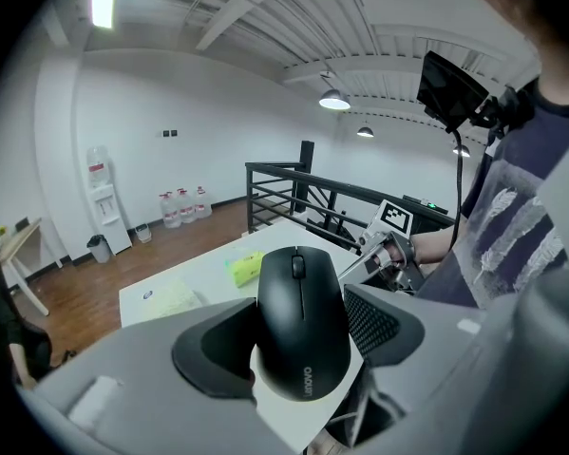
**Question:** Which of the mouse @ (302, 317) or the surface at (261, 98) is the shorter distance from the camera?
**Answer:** the mouse @ (302, 317)

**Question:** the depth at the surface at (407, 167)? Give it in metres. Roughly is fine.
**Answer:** about 3.39 metres

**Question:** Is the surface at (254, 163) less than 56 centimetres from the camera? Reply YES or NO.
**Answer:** NO

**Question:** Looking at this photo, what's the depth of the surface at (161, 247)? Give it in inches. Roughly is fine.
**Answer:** about 61 inches

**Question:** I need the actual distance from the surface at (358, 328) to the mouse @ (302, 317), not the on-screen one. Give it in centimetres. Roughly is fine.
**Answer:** about 4 centimetres

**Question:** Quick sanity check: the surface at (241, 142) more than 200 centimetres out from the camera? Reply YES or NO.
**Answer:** YES

